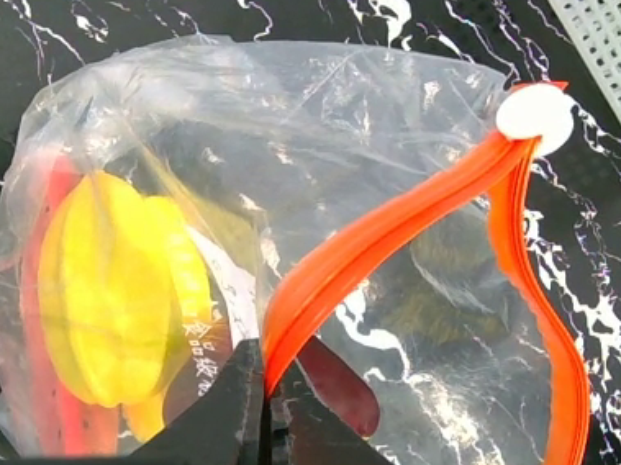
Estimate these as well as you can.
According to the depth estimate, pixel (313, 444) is 8.9 centimetres from the camera.
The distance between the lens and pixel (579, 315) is 43.4 centimetres.
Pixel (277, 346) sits 12.6 centimetres from the camera.
